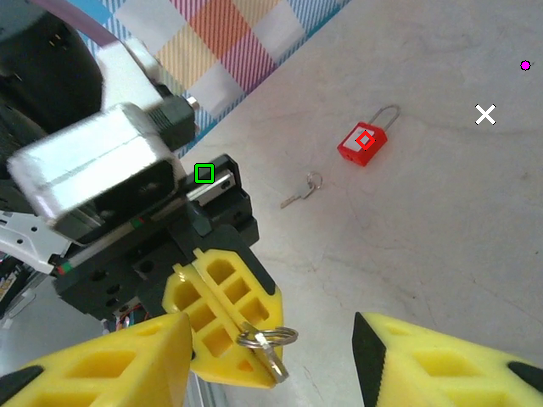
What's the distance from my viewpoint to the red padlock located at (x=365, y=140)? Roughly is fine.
Roughly 15 in
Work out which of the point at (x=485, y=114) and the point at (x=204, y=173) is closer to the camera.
The point at (x=204, y=173)
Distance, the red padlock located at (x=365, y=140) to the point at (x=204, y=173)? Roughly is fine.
Roughly 10 in
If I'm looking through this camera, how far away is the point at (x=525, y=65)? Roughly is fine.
Roughly 13 in
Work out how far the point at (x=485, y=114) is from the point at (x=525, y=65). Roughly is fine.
Roughly 3 in
